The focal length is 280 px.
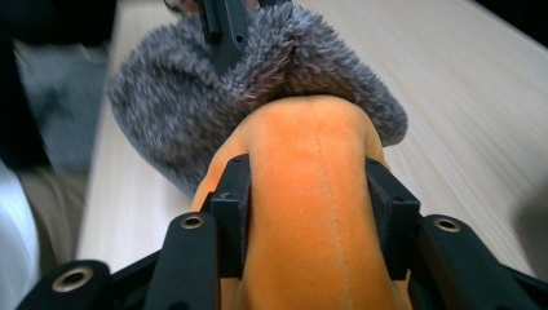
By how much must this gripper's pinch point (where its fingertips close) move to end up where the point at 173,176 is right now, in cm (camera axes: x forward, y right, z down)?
(5.0, -6.7, 0.6)

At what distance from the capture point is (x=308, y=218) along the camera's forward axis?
68mm

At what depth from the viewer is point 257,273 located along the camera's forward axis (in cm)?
6.3

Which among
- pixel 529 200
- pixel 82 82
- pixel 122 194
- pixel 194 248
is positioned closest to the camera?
pixel 194 248

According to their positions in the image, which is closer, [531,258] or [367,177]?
[367,177]

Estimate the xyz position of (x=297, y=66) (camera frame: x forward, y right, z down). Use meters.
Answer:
(0.102, 0.009, -0.032)

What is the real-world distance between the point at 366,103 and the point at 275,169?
6.8 cm

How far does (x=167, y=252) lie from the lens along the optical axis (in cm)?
5.4

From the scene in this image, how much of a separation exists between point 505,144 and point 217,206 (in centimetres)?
32.9

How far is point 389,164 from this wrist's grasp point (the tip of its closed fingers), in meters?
0.170

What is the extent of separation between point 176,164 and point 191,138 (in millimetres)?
24

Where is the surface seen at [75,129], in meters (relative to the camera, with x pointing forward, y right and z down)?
(1.105, -0.785, -0.099)

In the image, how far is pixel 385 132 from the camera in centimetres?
12.7

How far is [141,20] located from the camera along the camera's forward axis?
0.387m

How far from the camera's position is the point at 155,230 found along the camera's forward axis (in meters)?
0.199

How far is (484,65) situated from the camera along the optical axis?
377mm

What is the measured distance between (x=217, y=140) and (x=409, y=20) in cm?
44.8

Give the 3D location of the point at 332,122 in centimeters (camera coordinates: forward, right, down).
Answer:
(8.4, 1.8, -1.0)

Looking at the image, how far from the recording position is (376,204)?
7.2cm

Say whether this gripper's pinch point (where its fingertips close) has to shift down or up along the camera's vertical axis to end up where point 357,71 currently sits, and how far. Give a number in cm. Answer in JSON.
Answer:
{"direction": "up", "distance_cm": 4.0}

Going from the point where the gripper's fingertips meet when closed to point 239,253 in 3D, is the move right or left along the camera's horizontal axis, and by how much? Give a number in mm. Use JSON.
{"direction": "left", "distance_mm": 17}

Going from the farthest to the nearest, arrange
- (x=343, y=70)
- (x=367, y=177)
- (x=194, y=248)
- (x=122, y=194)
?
(x=122, y=194) > (x=343, y=70) > (x=367, y=177) > (x=194, y=248)

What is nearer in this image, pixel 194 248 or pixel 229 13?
pixel 194 248

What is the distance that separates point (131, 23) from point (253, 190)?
40.2 cm

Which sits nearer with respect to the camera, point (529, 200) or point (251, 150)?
point (251, 150)

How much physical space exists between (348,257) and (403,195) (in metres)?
0.021

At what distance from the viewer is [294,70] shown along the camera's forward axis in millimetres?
103
